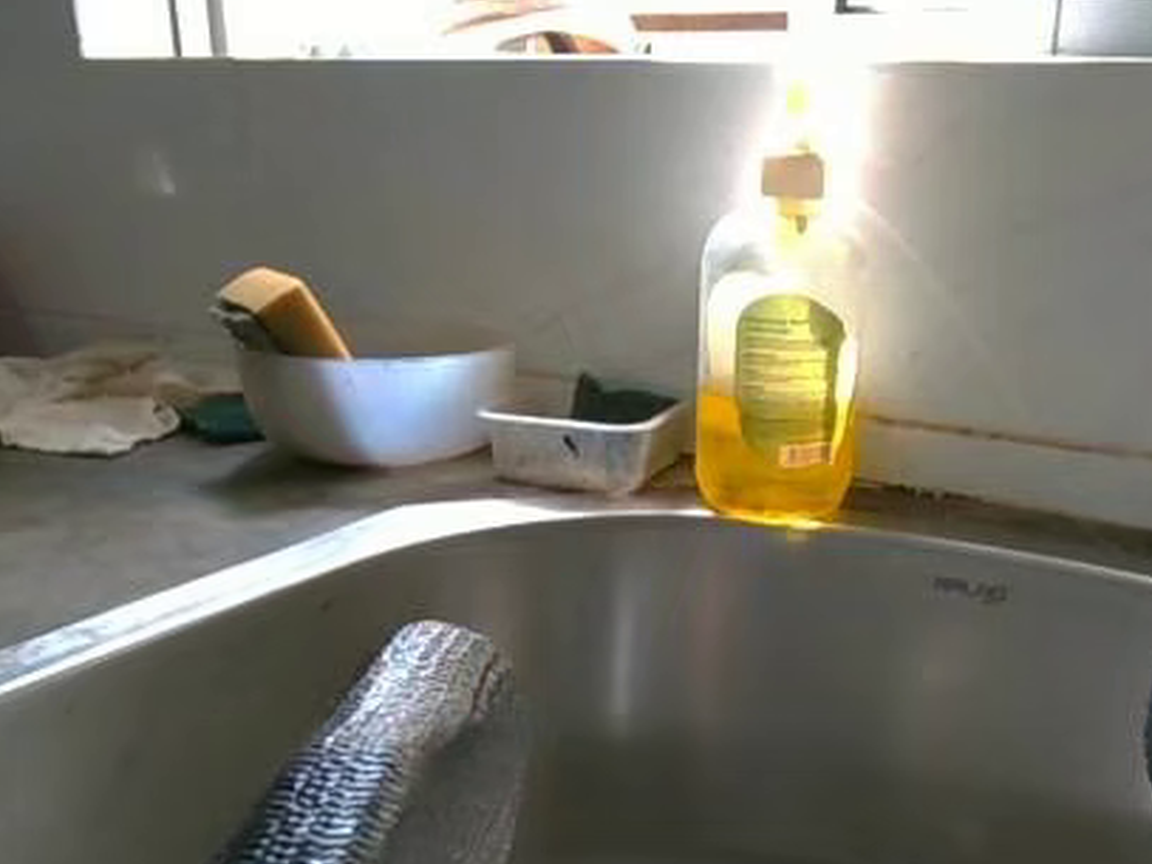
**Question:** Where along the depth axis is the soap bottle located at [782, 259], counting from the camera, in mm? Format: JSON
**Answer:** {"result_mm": 453}

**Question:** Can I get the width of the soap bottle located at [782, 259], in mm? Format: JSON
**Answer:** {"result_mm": 67}

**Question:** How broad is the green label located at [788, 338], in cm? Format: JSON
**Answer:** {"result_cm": 4.0}

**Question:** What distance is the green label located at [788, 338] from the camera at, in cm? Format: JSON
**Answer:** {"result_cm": 45.6}

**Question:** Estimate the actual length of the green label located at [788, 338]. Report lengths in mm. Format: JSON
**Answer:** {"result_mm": 69}

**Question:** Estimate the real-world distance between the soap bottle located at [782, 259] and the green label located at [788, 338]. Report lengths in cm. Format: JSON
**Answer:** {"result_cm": 3.1}

